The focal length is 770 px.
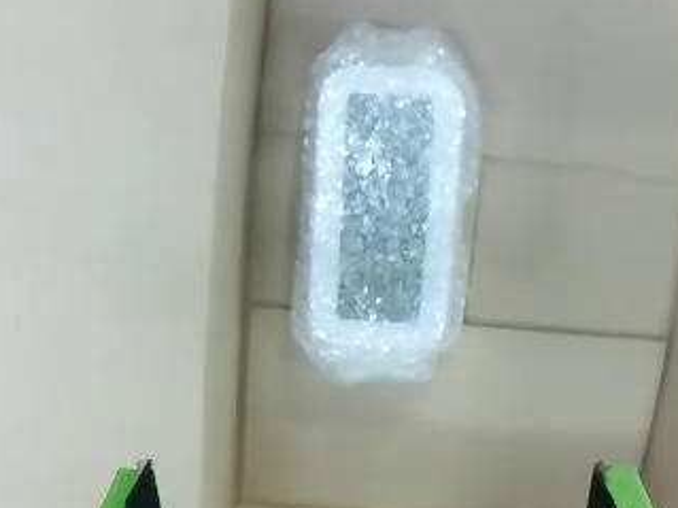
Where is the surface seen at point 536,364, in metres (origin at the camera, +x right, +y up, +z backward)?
(0.113, -0.063, -0.429)

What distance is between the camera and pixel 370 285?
0.368 m

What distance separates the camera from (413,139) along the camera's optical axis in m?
0.354

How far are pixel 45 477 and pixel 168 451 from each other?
0.060 meters

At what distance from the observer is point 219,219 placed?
12.83 inches

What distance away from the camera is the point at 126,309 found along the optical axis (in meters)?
0.314

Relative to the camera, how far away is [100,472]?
0.326 metres

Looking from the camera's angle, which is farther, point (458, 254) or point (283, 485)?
point (283, 485)

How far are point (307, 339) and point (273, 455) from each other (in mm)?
105

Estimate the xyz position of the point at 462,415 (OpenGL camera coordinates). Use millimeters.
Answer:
(71, -93, -435)

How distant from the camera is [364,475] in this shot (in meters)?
0.444

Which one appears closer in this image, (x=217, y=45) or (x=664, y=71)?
(x=217, y=45)

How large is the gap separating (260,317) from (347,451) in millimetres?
95

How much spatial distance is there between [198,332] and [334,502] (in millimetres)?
182

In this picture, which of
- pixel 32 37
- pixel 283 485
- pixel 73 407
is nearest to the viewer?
pixel 32 37

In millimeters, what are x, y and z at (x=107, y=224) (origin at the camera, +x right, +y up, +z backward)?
(-95, 12, -306)

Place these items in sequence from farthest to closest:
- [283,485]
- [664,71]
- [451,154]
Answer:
1. [283,485]
2. [664,71]
3. [451,154]

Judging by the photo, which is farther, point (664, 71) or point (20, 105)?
point (664, 71)

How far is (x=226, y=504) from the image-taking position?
408 millimetres

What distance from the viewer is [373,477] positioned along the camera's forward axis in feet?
1.456

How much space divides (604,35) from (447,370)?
20.8cm

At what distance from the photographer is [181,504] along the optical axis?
0.335 m

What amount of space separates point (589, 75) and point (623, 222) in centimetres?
8.4
